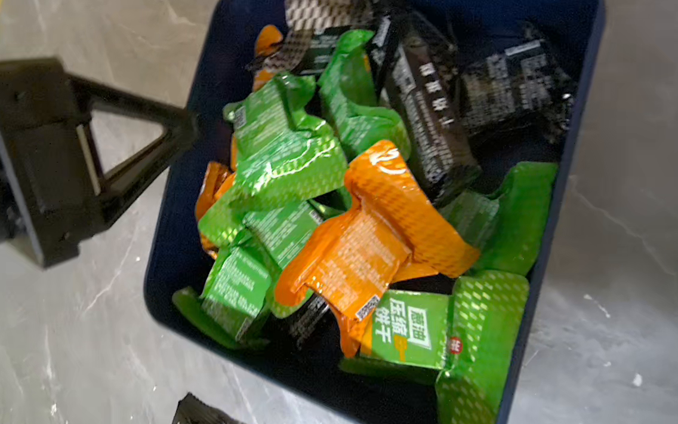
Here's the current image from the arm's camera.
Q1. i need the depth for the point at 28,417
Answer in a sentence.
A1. The point at 28,417 sits about 30.7 centimeters away.

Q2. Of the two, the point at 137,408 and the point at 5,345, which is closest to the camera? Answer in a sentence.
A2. The point at 137,408 sits closer.

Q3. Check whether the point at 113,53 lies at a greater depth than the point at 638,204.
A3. Yep

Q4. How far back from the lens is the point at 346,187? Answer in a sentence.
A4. It's roughly 18.4 centimeters from the lens.

